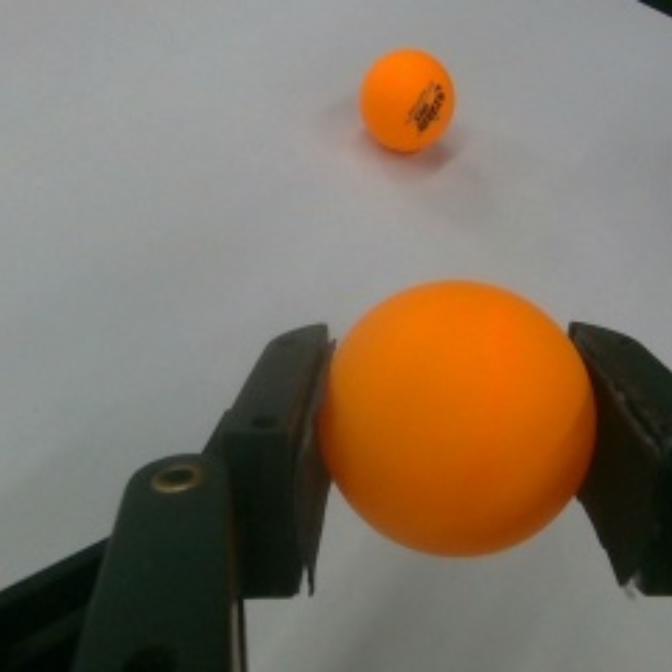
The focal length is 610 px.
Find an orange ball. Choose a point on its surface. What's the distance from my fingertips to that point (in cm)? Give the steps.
Where the fingertips would meet: pixel (441, 376), depth ≈ 11.4 cm
Orange ball: pixel (457, 413), depth ≈ 6.4 cm
Forward = object depth - fingertip depth = 6.4 - 11.4 = -5.0 cm
Right of the fingertips ≈ -0.2 cm
Down from the fingertips ≈ 0.1 cm
Total distance = sqrt(forward^2 + right^2 + down^2) = sqrt((-5.0)^2 + (-0.2)^2 + 0.1^2) = 5.0 cm
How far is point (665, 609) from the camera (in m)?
0.17
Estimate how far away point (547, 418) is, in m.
0.07
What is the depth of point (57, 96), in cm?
25.0
